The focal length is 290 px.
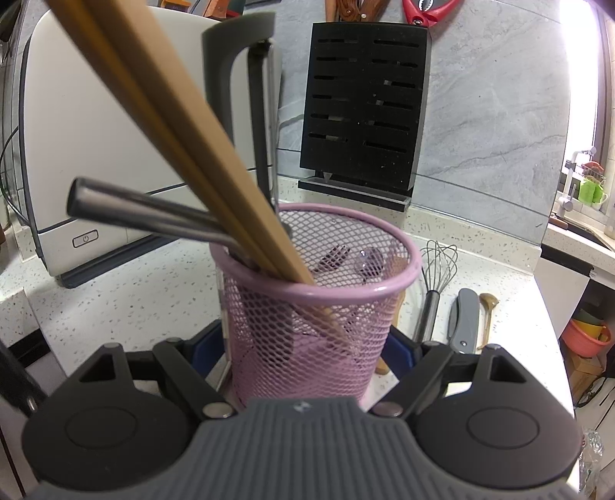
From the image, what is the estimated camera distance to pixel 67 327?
6.58 inches

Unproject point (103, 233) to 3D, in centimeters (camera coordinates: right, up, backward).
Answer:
(-19.7, 2.5, -23.4)

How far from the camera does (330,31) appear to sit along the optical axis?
0.959 feet

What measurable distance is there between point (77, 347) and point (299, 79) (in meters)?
0.451

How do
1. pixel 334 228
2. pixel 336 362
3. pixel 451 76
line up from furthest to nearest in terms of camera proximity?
pixel 451 76, pixel 334 228, pixel 336 362

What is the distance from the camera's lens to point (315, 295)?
75 millimetres

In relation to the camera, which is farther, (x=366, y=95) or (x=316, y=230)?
(x=366, y=95)

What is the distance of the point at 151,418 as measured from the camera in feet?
0.163

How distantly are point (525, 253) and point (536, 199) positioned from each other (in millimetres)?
76

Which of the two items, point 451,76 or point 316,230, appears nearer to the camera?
point 316,230

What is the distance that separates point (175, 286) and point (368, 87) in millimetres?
315

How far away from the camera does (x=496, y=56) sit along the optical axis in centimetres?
24.1

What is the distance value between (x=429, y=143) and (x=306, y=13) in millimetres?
290

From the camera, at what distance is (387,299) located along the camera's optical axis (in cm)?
8.3

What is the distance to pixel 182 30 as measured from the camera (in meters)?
0.213

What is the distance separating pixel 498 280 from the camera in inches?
11.60

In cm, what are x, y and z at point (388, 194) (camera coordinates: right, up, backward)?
(11.0, 8.4, -35.4)

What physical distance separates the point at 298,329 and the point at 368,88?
33.5 cm

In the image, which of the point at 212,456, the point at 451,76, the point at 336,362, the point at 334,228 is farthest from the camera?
the point at 451,76

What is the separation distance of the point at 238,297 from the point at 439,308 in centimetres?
21.2

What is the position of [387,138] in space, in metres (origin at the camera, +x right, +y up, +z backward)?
(0.104, 0.149, -0.323)

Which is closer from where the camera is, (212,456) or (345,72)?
(212,456)

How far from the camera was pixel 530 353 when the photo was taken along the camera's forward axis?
0.182 m
